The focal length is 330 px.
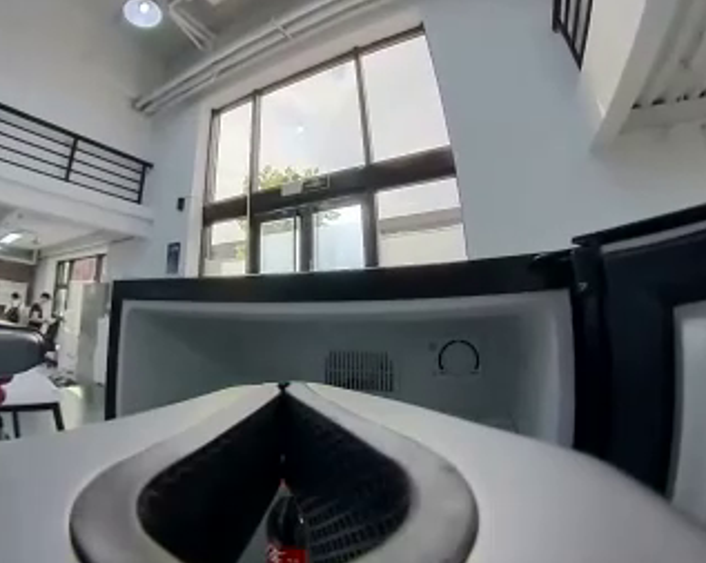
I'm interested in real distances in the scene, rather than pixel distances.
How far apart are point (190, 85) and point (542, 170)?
191.90 inches

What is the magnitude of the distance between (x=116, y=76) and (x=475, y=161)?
5281mm

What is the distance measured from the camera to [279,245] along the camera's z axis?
4.030 meters

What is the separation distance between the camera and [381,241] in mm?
3543

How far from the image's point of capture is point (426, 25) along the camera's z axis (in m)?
3.038

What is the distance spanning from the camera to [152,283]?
287mm

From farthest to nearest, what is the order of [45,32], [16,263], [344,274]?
[16,263], [45,32], [344,274]

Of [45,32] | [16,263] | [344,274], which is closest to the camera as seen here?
[344,274]

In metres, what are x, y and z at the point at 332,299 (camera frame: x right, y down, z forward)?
(-0.013, 0.012, 0.231)

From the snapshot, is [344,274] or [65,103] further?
[65,103]

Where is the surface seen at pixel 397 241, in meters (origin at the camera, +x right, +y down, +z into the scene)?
(0.461, -0.403, 3.473)

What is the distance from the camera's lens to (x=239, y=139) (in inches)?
174.86

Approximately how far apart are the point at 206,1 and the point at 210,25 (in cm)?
45.0

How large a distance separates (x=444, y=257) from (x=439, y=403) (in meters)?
2.996

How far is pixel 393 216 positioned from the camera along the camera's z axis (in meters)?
3.504

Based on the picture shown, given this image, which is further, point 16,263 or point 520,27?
point 16,263

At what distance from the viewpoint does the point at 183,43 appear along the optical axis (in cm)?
410.3

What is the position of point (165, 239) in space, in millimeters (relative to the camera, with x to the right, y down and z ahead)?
(-2753, -571, 4454)

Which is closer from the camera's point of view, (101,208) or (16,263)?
(101,208)

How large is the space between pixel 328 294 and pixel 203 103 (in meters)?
5.504

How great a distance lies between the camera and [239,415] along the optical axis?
8.5cm

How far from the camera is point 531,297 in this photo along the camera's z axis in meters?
0.195

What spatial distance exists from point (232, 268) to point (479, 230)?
3042 millimetres
